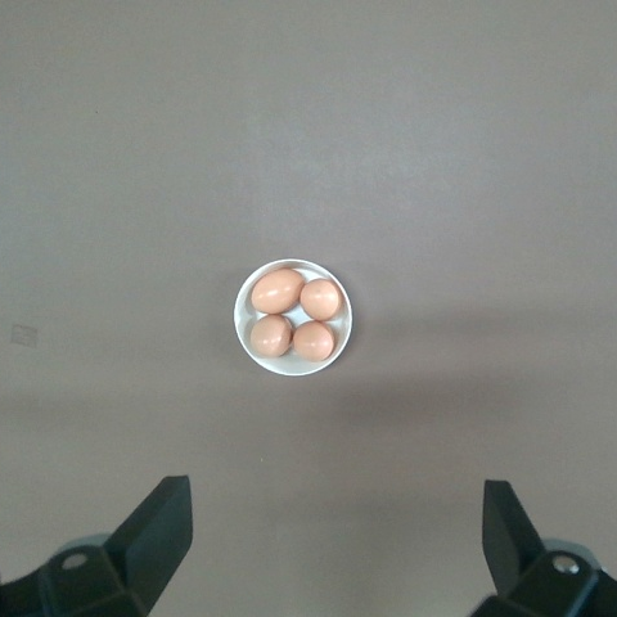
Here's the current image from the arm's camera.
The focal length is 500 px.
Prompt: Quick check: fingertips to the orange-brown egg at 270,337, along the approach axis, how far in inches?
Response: 13.4

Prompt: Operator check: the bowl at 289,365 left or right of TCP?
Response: left

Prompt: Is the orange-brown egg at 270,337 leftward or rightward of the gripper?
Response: left

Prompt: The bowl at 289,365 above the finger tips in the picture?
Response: yes

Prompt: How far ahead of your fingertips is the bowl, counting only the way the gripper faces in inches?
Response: 13.7

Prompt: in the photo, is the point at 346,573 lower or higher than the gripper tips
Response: lower

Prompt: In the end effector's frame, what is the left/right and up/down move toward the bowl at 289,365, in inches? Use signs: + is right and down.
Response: [-2.9, 1.5]

